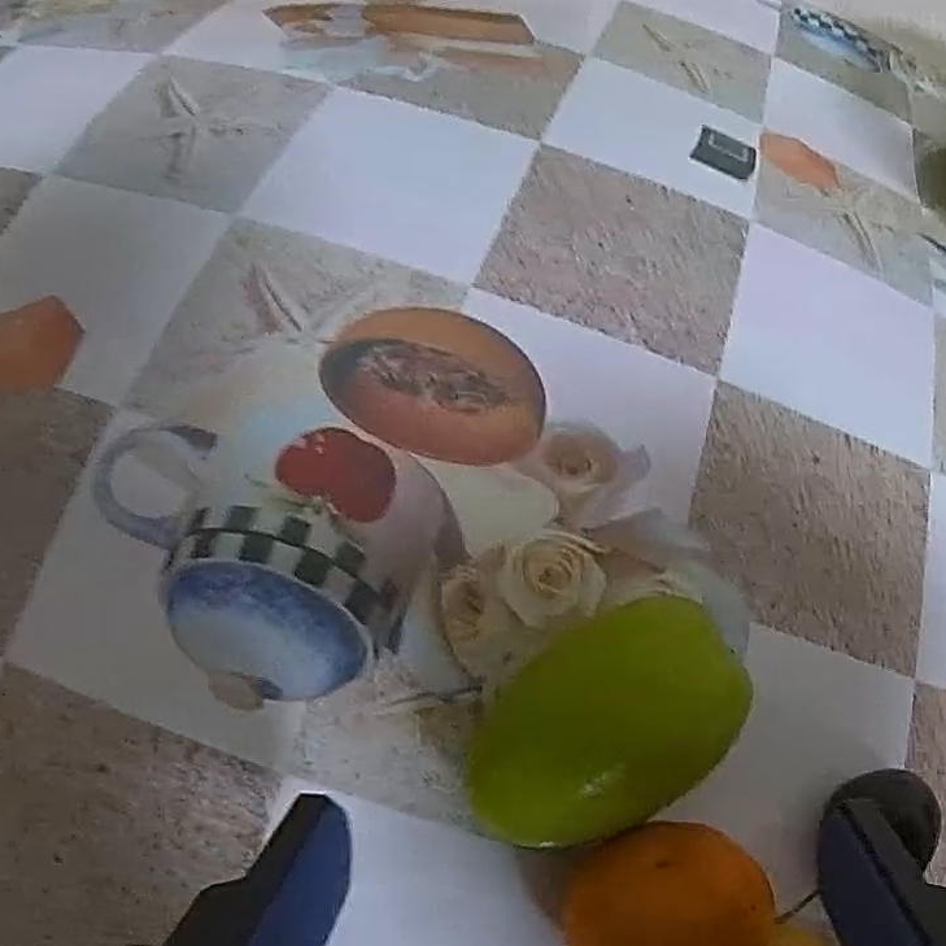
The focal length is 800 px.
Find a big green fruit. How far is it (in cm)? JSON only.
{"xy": [631, 706], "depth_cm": 13.1}
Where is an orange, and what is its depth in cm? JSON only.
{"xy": [667, 911], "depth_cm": 12.3}
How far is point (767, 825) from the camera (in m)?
0.16
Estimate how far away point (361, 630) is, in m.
0.16
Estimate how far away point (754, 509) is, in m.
0.19
